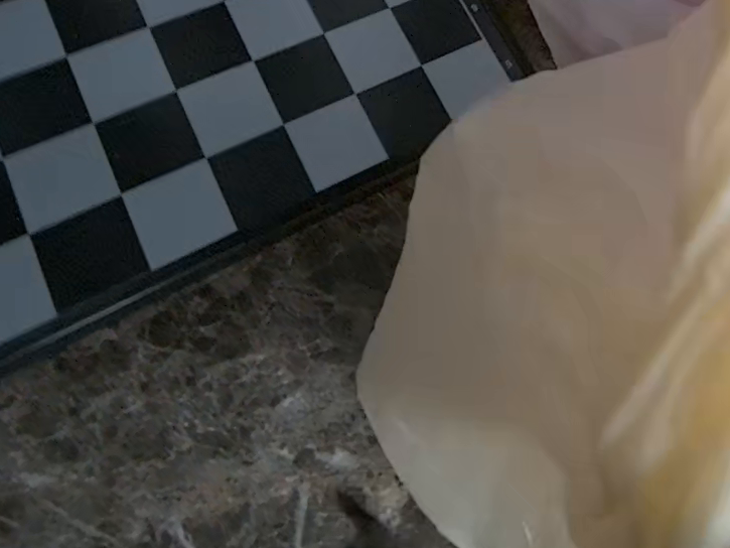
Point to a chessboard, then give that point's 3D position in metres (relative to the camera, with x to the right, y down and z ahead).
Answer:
(108, 122), at (-0.097, -0.059, 0.301)

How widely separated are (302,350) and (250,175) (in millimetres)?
69

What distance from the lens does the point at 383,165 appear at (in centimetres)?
28.9

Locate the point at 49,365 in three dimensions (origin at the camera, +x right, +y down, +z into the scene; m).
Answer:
(-0.112, 0.029, 0.307)

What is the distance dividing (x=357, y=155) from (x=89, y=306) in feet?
0.35

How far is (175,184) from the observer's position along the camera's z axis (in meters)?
0.29

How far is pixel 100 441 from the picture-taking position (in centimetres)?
29.8

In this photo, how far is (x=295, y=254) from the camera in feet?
1.02

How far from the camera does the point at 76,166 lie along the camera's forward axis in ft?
0.97

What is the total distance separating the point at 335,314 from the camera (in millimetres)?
304

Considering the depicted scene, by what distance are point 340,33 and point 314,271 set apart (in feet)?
0.32

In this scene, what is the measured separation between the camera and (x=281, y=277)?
12.19 inches

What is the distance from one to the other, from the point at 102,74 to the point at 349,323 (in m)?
0.14

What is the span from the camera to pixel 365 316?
0.993 feet

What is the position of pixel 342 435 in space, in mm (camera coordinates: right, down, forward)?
(-5, 58, 291)
